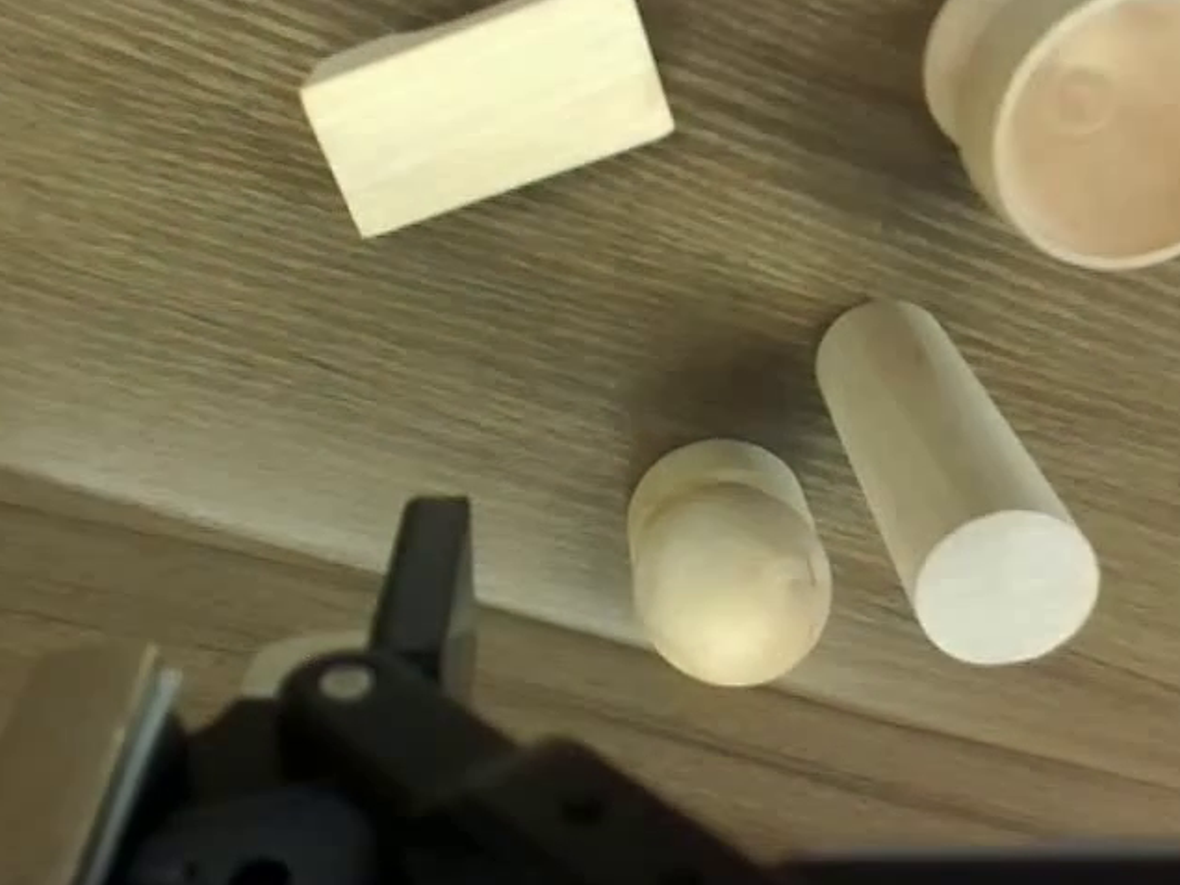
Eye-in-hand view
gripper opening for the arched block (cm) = 3
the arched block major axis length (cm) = 6
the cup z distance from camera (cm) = 24
